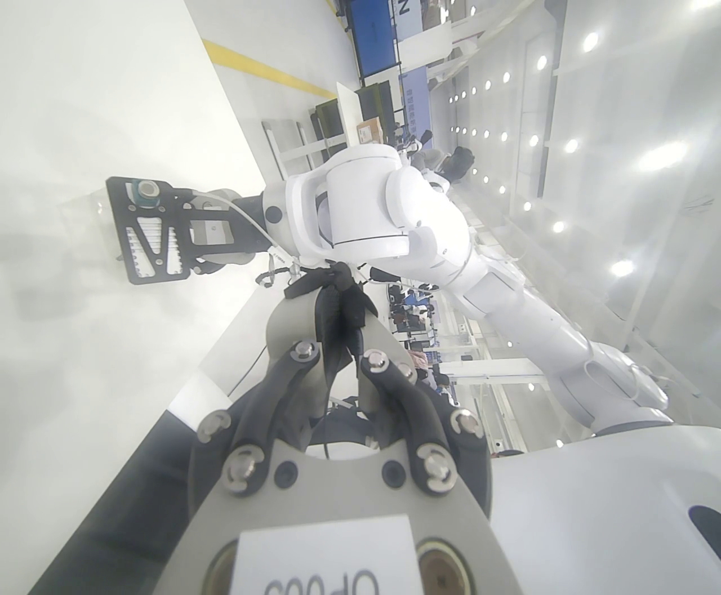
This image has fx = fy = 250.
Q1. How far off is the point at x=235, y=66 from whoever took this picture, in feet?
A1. 5.3

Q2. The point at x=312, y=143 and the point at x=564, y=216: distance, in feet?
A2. 15.7

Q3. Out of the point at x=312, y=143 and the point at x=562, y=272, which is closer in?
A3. point at x=312, y=143

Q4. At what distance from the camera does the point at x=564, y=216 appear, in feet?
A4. 14.5

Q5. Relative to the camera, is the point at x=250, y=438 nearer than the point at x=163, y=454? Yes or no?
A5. yes

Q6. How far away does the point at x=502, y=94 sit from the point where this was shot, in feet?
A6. 17.0

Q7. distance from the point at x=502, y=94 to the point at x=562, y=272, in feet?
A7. 12.6

